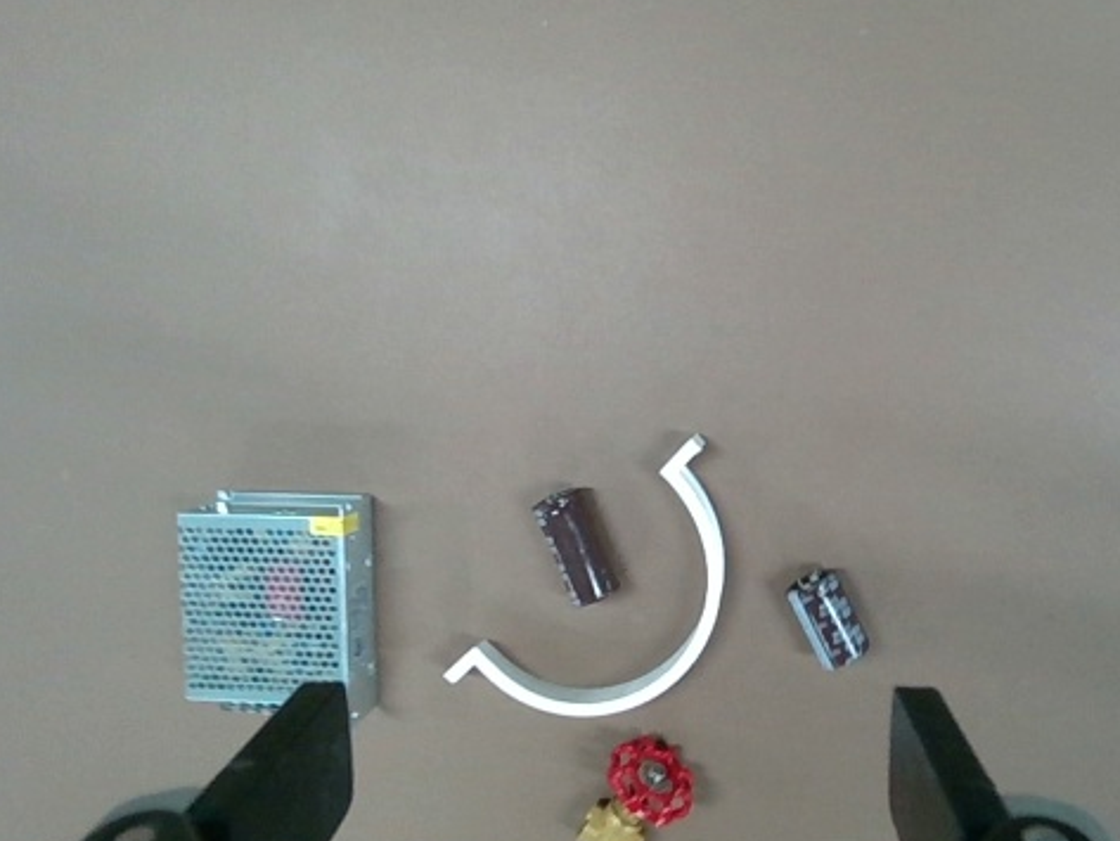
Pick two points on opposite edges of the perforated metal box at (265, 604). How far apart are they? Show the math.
Physical size ≈ 10.8 cm
Endpoints: (181, 604), (372, 604)
Apparent size = 372 − 181 = 191 px
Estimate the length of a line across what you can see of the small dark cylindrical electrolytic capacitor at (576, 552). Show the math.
Physical size ≈ 6.3 cm
Endpoints: (560, 494), (591, 603)
Apparent size = √((591 − 560)² + (603 − 494)²) = 113 px
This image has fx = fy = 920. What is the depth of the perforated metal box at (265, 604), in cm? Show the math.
Depth = focal length × physical size ÷ apparent size = 920 × 10.8 ÷ 191 = 52.0 cm
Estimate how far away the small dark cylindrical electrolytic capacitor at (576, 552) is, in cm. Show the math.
Depth = focal length × physical size ÷ apparent size = 920 × 6.3 ÷ 113 = 51.3 cm
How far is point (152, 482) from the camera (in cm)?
55.9
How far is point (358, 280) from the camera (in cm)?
53.5
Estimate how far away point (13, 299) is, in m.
0.560
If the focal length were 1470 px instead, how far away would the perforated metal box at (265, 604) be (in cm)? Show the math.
Depth = focal length × physical size ÷ apparent size = 1470 × 10.8 ÷ 191 = 83.1 cm
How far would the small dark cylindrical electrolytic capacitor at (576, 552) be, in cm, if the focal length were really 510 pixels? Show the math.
Depth = focal length × physical size ÷ apparent size = 510 × 6.3 ÷ 113 = 28.4 cm
